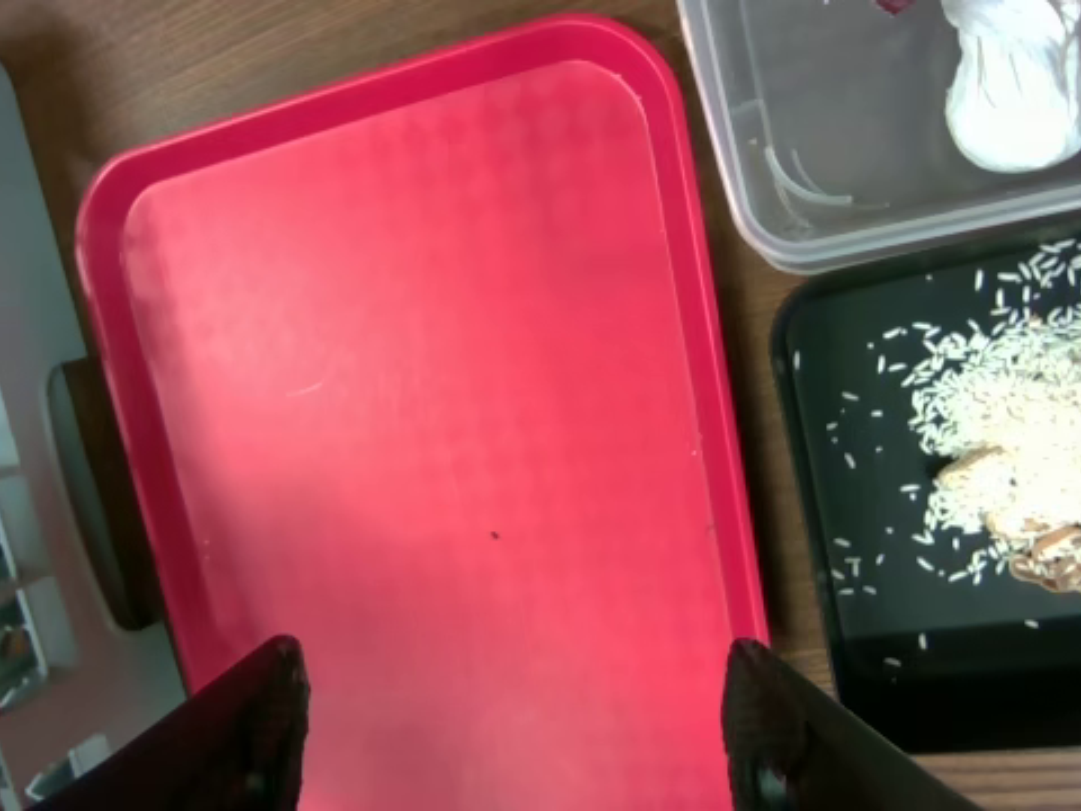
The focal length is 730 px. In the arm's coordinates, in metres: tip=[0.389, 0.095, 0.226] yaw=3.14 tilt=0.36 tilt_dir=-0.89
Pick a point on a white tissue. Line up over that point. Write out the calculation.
White tissue: pixel (1043, 46)
Going straight down, the gripper lands at: (641, 408)
Offset right in the picture ≈ 0.125 m
Offset up in the picture ≈ 0.126 m
Picture right, in the arm's axes = (cos(yaw), sin(yaw)) = (cos(3.14), sin(3.14)) = (-1.000, 0.002)
Picture up, in the arm's axes = (-sin(yaw), cos(yaw)) = (-0.002, -1.000)
Move = offset right · picture right + offset up · picture up = 0.125 · (-1.000, 0.002) + 0.126 · (-0.002, -1.000) = (-0.125, -0.126) m
Goal = tip + move = (0.389, 0.095) + (-0.125, -0.126) = (0.264, -0.031) m
Length of the move = √((-0.125)² + (-0.126)²) = 0.177 m
Already lined up (within 0.02 m)? 0.177 ≥ 0.02, so no
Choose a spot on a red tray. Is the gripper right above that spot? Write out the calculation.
Red tray: pixel (397, 266)
Going straight down, the gripper lands at: (641, 408)
Offset right in the picture ≈ -0.112 m
Offset up in the picture ≈ 0.061 m
Picture right, in the arm's axes = (cos(yaw), sin(yaw)) = (cos(3.14), sin(3.14)) = (-1.000, 0.002)
Picture up, in the arm's axes = (-sin(yaw), cos(yaw)) = (-0.002, -1.000)
Move = offset right · picture right + offset up · picture up = -0.112 · (-1.000, 0.002) + 0.061 · (-0.002, -1.000) = (0.112, -0.061) m
Goal = tip + move = (0.389, 0.095) + (0.112, -0.061) = (0.501, 0.034) m
Length of the move = √(0.112² + (-0.061)²) = 0.128 m
Lined up (within 0.02 m)? 0.128 ≥ 0.02, so no
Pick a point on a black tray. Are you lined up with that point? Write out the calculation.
Black tray: pixel (1007, 685)
Going straight down, the gripper lands at: (641, 408)
Offset right in the picture ≈ 0.151 m
Offset up in the picture ≈ -0.107 m
Picture right, in the arm's axes = (cos(yaw), sin(yaw)) = (cos(3.14), sin(3.14)) = (-1.000, 0.002)
Picture up, in the arm's axes = (-sin(yaw), cos(yaw)) = (-0.002, -1.000)
Move = offset right · picture right + offset up · picture up = 0.151 · (-1.000, 0.002) + (-0.107) · (-0.002, -1.000) = (-0.151, 0.107) m
Goal = tip + move = (0.389, 0.095) + (-0.151, 0.107) = (0.238, 0.202) m
Length of the move = √((-0.151)² + 0.107²) = 0.185 m
Lined up (within 0.02 m)? 0.185 ≥ 0.02, so no
